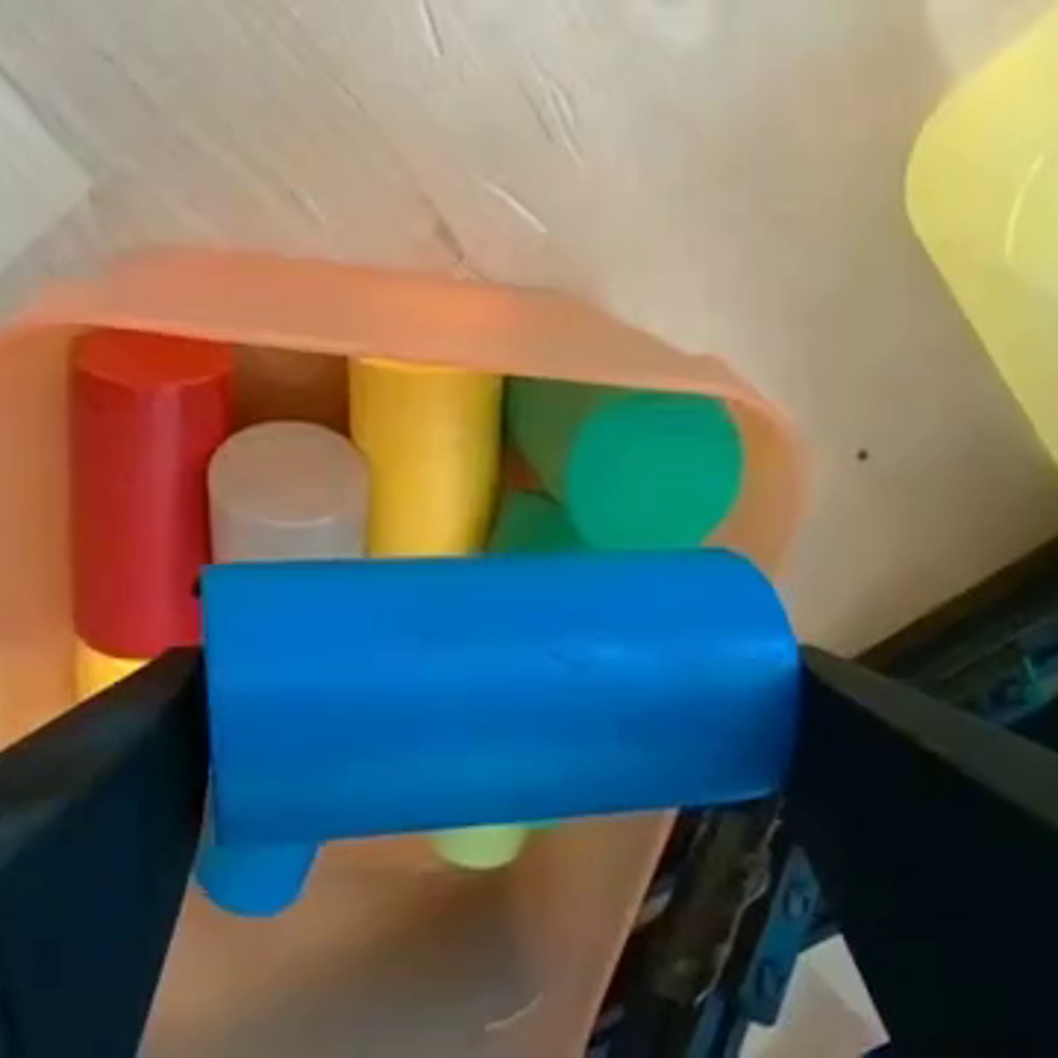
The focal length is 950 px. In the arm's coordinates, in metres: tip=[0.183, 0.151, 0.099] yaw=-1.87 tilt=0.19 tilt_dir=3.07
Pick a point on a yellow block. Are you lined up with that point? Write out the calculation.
Yellow block: pixel (424, 409)
Spot straight below the gripper: (507, 683)
Error right in the image ≈ -0.006 m
Error up in the image ≈ 0.000 m
Image right, in the arm's axes = (cos(yaw), sin(yaw)) = (cos(-1.87), sin(-1.87)) = (-0.295, -0.956)
Image up, in the arm's axes = (-sin(yaw), cos(yaw)) = (0.956, -0.295)
Move = error right * image right + error up * image up = -0.006 * (-0.295, -0.956) + 0.000 * (0.956, -0.295) = (0.002, 0.006) m
Target = tip + move = (0.183, 0.151) + (0.002, 0.006) = (0.185, 0.157) m
Length of the move = sqrt(0.002^2 + 0.006^2) = 0.006 m
Lined up (within 0.02 m)? 0.006 < 0.02, so yes
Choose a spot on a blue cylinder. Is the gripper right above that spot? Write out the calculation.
Blue cylinder: pixel (501, 689)
Spot straight below the gripper: (507, 683)
Error right in the image ≈ -0.003 m
Error up in the image ≈ 0.011 m
Image right, in the arm's axes = (cos(yaw), sin(yaw)) = (cos(-1.87), sin(-1.87)) = (-0.295, -0.956)
Image up, in the arm's axes = (-sin(yaw), cos(yaw)) = (0.956, -0.295)
Move = error right * image right + error up * image up = -0.003 * (-0.295, -0.956) + 0.011 * (0.956, -0.295) = (0.011, 0.000) m
Target = tip + move = (0.183, 0.151) + (0.011, 0.000) = (0.194, 0.151) m
Length of the move = sqrt(0.011^2 + 0.000^2) = 0.011 m
Lined up (within 0.02 m)? 0.011 < 0.02, so yes
